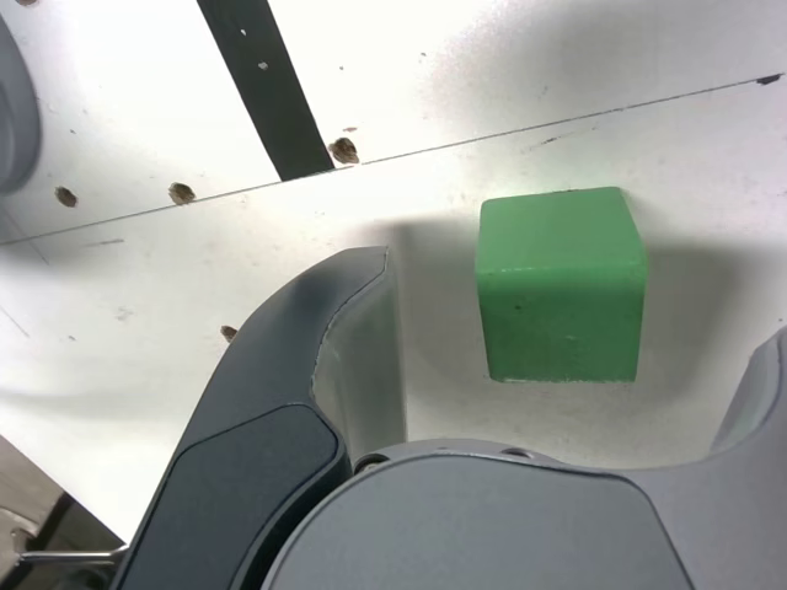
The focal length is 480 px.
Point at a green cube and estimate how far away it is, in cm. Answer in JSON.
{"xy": [562, 287], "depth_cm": 11.0}
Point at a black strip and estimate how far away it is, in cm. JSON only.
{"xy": [264, 86], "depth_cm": 14.1}
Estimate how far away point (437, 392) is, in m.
0.207
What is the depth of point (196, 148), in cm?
15.8
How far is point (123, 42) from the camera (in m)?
0.141
